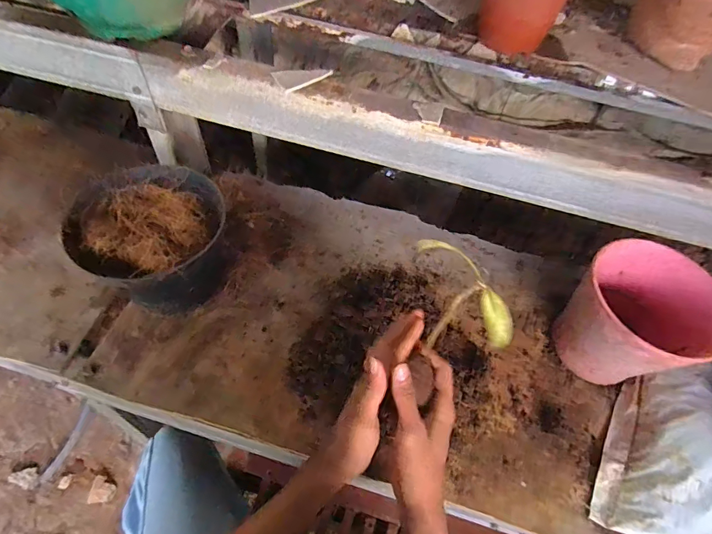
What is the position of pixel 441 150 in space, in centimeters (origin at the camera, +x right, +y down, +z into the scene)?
(9.8, -13.3, 46.7)

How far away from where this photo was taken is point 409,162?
0.488 metres

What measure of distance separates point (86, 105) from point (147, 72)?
727 mm

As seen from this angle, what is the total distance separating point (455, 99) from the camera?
906 millimetres

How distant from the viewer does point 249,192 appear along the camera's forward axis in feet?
2.168

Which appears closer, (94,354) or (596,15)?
(94,354)

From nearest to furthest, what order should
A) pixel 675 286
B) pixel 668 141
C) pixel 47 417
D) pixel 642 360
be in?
1. pixel 642 360
2. pixel 675 286
3. pixel 668 141
4. pixel 47 417

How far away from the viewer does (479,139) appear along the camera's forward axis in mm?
444

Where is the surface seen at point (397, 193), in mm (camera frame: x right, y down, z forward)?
(104, -185, 1030)

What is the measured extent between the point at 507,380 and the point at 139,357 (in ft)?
1.552

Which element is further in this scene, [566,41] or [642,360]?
[566,41]

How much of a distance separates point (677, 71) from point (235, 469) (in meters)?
0.821

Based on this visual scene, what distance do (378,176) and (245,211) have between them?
0.466 metres

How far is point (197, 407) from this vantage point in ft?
1.593

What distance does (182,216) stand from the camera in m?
0.487

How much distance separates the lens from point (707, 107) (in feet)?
1.632

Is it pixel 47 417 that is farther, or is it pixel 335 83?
pixel 47 417

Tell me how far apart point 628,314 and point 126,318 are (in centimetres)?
66.0

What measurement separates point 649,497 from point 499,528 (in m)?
0.169

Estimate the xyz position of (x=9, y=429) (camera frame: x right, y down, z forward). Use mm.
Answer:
(-836, 390, 989)

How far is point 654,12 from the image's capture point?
1.685 ft

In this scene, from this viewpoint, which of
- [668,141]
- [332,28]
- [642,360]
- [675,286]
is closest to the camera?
[642,360]

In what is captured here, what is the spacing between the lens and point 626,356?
0.464 m
